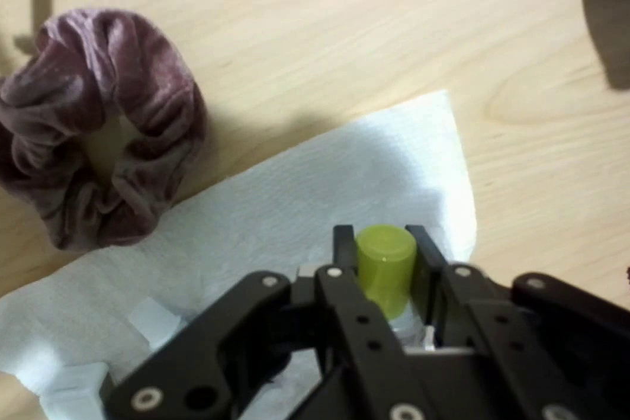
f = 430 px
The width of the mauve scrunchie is 0.089 meters.
